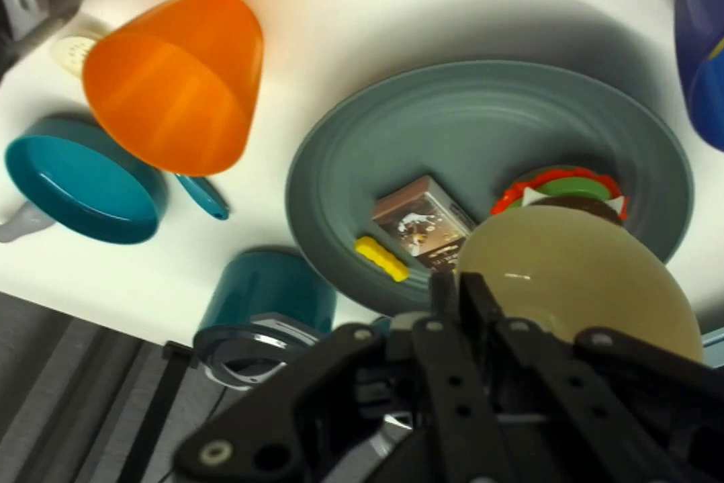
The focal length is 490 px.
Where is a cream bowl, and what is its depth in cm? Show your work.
Position in the image: (587, 274)
Edge pixels: (458, 254), (686, 297)
Apparent size = √((686 - 458)² + (297 - 254)²) = 232 px
Real size ≈ 8.0 cm
Distance from the camera = focal length × real size / apparent size = 490 × 8.0 / 232 = 16.9 cm
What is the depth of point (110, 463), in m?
0.917
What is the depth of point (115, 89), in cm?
24.7
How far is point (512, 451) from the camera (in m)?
0.086
